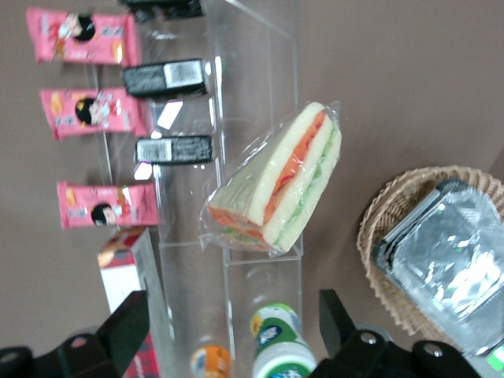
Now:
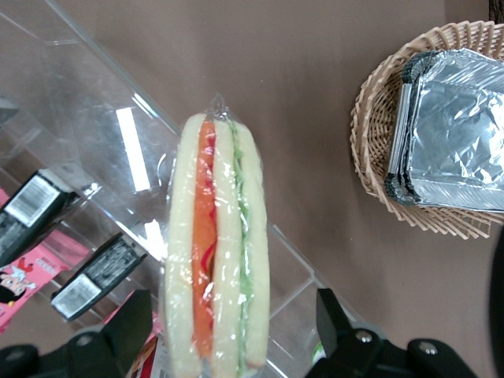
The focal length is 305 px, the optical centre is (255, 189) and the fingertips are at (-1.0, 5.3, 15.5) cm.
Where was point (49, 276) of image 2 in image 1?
[122, 128]
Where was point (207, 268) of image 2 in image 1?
[282, 185]
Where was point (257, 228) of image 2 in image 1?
[320, 184]
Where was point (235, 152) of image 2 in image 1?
[328, 140]
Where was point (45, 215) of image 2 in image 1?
[180, 88]
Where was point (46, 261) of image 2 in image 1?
[128, 116]
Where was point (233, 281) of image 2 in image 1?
[297, 197]
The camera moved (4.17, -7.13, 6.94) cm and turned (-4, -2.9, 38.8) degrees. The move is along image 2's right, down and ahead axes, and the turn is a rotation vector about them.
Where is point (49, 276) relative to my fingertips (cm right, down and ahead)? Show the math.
In image 1: (122, 128)
Lens distortion: small
Without the rotation = (122, 128) rotated by (4, 2.9, -38.8) degrees = (123, 200)
Shift in y = 200 − 276 = -76 px
Pixels from centre = 200 − 189 = 11 px
Depth = (focal length × move down − pixels from centre × move ahead) / shift = (305 × (-7.13) − 11 × 6.94) / (-76) = (-2174.65 − 76.34) / (-76) = -2250.99 / (-76) = 29.6 cm
Right of the camera ≈ -20.3 cm
Down from the camera ≈ 8.5 cm
From the fingertips = (right, down, depth) − fingertips = (-20.3, 8.5, 29.6) − (-1.0, 5.3, 15.5) = (-19.3, 3.2, 14.1) cm
Between the fingers? no
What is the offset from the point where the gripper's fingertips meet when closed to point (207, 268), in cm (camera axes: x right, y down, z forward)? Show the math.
In image 1: (282, 185)
Lens distortion: small
Without the rotation = (282, 185) rotated by (4, 2.9, -38.8) degrees = (281, 144)
Shift in y = 144 − 268 = -124 px
Pixels from centre = 144 − 189 = -45 px
Depth = (focal length × move down − pixels from centre × move ahead) / shift = (305 × (-7.13) − (-45) × 6.94) / (-124) = (-2174.65 − (-312.3)) / (-124) = -1862.35 / (-124) = 15.0 cm
Right of the camera = (x − centre x) × depth / focal length = (207 − 255) × 15.0 / 305 = -2.4 cm
Down from the camera = (y − centre y) × depth / focal length = (268 − 189) × 15.0 / 305 = 3.9 cm
From the fingertips = (right, down, depth) − fingertips = (-2.4, 3.9, 15.0) − (-1.0, 5.3, 15.5) = (-1.4, -1.4, -0.5) cm
Between the fingers? maybe
